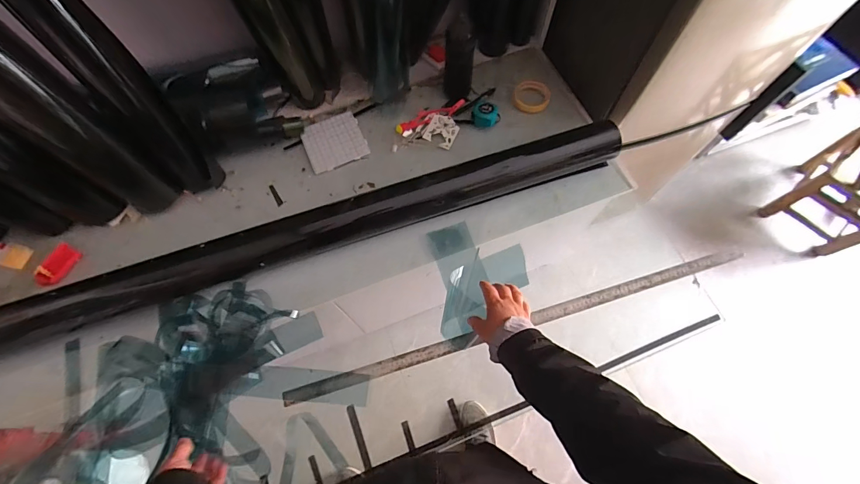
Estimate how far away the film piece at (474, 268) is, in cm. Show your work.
Opposite edges: (464, 220), (464, 345)
Physical size parallel to the image plane ≈ 26.9 cm
Size in pixels = 345 − 220 = 125 px
Focal length ≈ 370 px
Distance = focal length × physical size ÷ size in pixels = 370 × 26.9 ÷ 125 = 79.6 cm
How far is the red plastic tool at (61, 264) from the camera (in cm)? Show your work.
Opposite edges: (73, 247), (39, 285)
Physical size parallel to the image plane ≈ 11.7 cm
Size in pixels = √((73 − 39)² + (285 − 247)²) = 51 px
Distance = focal length × physical size ÷ size in pixels = 370 × 11.7 ÷ 51 = 84.9 cm
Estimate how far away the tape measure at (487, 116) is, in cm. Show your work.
Opposite edges: (471, 115), (499, 115)
Physical size parallel to the image plane ≈ 7.3 cm
Size in pixels = 499 − 471 = 28 px
Distance = focal length × physical size ÷ size in pixels = 370 × 7.3 ÷ 28 = 96.5 cm
